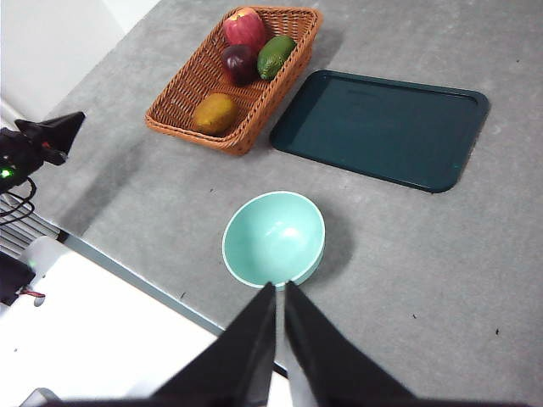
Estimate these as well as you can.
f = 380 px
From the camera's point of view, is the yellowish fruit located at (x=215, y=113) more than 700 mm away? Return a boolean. False
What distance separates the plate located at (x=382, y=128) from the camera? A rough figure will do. Around 523 mm.
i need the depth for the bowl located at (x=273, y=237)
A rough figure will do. Around 477 mm.
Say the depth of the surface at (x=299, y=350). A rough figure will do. Around 91 mm.
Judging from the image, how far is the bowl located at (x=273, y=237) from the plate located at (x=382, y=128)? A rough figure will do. Around 212 mm.
